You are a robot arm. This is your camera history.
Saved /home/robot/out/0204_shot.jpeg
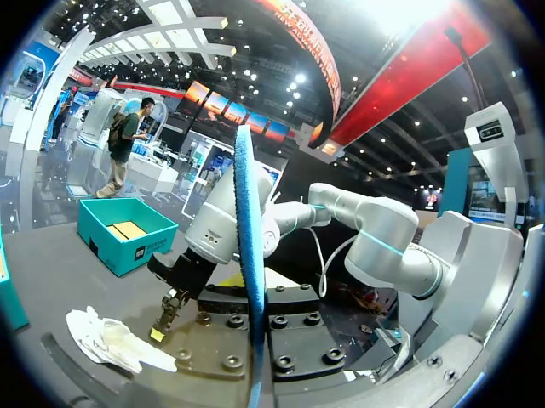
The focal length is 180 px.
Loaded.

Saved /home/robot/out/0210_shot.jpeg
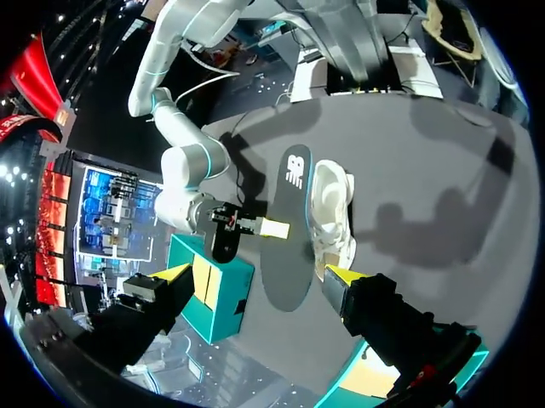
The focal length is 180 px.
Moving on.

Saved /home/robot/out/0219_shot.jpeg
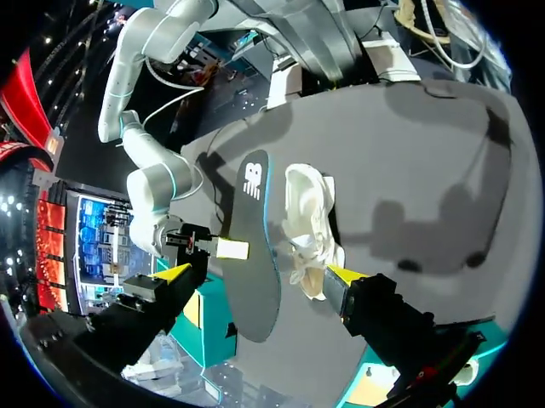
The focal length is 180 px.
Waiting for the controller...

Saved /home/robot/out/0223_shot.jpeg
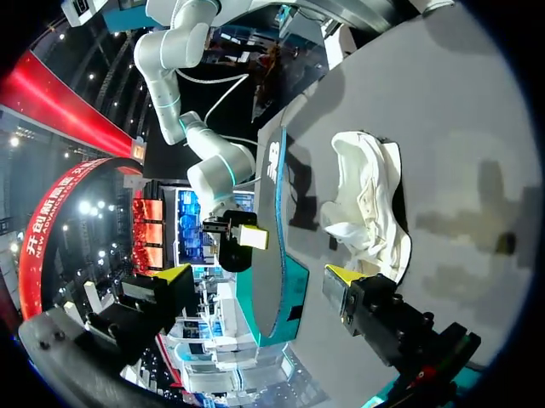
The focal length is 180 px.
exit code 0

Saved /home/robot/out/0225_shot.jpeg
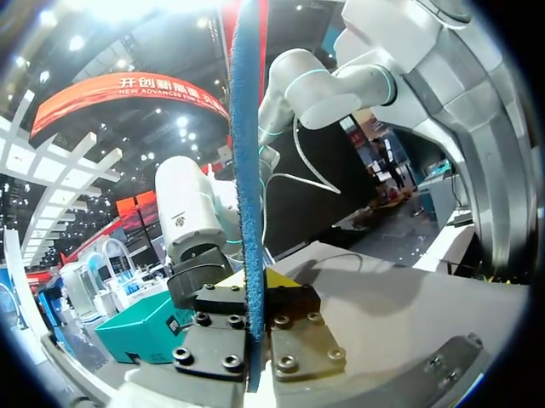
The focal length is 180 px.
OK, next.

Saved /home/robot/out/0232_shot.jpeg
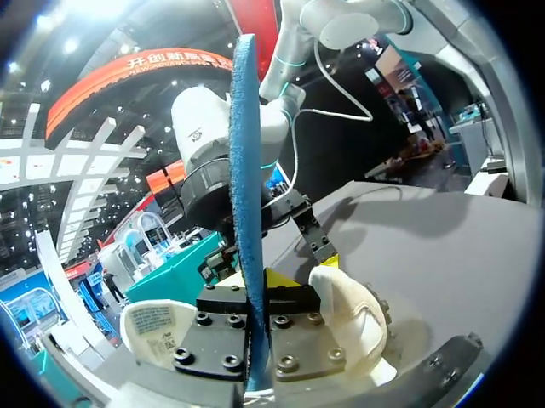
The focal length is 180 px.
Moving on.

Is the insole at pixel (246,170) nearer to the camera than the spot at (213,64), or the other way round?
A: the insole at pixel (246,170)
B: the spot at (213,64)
A
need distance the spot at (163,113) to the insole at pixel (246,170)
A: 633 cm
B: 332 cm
A
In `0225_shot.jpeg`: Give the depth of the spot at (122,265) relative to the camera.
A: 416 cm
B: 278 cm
A
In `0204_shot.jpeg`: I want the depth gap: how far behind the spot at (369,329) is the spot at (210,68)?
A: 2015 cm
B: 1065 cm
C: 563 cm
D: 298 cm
D
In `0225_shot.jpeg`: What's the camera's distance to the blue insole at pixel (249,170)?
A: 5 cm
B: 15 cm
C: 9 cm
A
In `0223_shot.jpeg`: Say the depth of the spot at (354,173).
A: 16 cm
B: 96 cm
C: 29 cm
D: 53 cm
C
